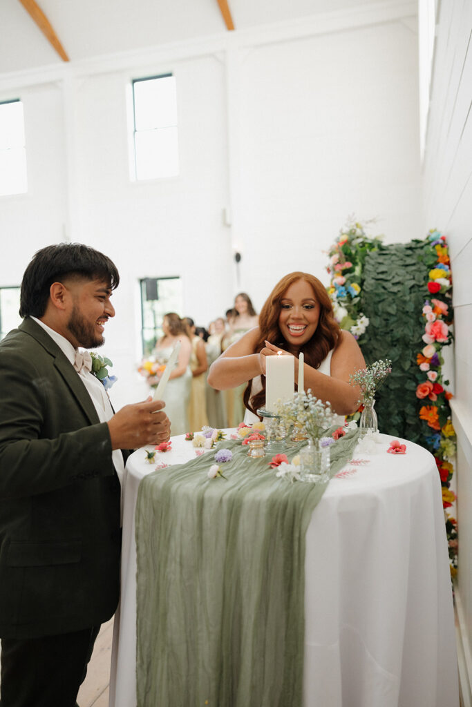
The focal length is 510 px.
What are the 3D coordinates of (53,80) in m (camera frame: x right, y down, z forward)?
(-3.37, -5.05, 9.37)

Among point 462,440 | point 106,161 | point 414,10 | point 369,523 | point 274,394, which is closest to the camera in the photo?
point 369,523

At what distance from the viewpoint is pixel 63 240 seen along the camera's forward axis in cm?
941

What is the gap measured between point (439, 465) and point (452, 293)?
1.08m

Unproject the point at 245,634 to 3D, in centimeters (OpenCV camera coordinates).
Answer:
(2, 72, 129)

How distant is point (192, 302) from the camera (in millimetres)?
8734

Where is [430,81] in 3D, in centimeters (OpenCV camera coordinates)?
(155, -218, 404)

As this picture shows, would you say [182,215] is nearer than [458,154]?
No

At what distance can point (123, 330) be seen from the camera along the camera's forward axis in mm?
9156

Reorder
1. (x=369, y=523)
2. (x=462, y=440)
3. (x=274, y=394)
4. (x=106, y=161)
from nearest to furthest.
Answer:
(x=369, y=523), (x=274, y=394), (x=462, y=440), (x=106, y=161)

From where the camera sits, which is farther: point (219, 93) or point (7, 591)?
point (219, 93)

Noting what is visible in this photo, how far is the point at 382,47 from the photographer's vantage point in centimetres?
757

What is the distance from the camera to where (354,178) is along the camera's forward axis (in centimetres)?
774

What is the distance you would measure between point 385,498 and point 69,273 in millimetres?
1129

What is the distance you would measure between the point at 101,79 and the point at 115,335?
183 inches

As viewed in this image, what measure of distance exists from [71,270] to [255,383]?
121 centimetres

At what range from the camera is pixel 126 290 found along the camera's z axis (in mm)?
9172

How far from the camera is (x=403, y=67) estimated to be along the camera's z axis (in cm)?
746

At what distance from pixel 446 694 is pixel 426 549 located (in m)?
0.54

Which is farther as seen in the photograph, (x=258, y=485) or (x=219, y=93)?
(x=219, y=93)

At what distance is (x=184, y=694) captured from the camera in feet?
4.44

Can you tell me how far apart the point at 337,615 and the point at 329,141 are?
25.4 ft

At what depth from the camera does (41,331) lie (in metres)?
1.55
